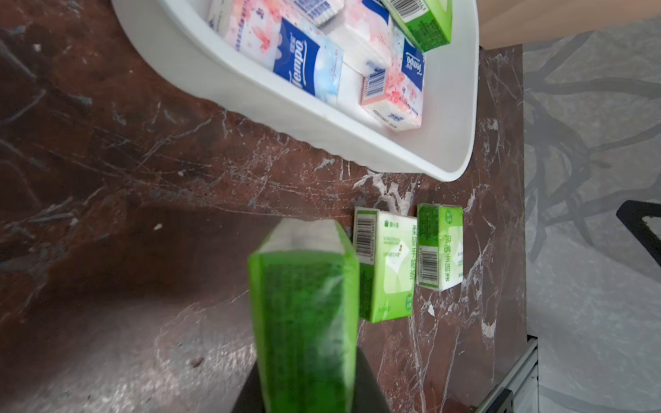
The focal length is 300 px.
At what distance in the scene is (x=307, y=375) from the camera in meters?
0.07

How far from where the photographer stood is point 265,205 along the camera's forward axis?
0.571 feet

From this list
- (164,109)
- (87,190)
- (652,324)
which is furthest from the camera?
(652,324)

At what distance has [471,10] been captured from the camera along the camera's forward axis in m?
0.24

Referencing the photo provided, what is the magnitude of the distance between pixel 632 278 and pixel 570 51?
42.0 cm

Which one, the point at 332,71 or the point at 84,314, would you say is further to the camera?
the point at 332,71

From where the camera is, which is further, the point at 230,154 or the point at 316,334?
the point at 230,154

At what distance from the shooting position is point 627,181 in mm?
575

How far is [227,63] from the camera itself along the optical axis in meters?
0.09

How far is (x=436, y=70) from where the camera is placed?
0.851 ft

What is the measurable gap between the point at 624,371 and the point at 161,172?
31.92 inches

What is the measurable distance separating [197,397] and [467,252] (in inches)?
13.84

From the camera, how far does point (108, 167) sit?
117 millimetres

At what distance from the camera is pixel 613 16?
13.01 inches

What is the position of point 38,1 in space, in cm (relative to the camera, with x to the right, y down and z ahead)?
(-10.9, -7.2, 10.0)

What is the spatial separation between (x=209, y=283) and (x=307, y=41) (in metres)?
0.13

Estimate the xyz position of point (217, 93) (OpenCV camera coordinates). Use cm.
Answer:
(-5.1, -4.7, 12.6)

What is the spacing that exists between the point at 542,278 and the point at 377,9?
0.67m

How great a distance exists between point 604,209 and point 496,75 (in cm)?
33.6

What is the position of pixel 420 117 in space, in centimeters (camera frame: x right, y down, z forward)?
(7.3, -6.8, 24.6)

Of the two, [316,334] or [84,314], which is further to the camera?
[84,314]

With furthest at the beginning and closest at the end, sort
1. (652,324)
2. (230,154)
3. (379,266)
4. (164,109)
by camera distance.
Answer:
1. (652,324)
2. (379,266)
3. (230,154)
4. (164,109)

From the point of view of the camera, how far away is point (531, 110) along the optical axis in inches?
26.33
